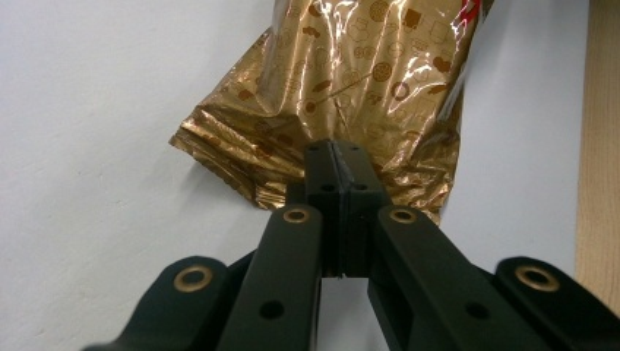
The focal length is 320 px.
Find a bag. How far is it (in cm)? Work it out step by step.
Location: (351, 81)
Edges: (212, 90), (461, 112)
Span in the image = sqrt((461 - 212)**2 + (112 - 90)**2) = 250 px
Actual span ~ 8.1 cm
Distance from the camera = focal length * actual span / span in the image = 320 * 8.1 / 250 = 10.4 cm
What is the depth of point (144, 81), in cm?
13.2
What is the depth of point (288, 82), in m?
0.096
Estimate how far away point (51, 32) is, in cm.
14.2
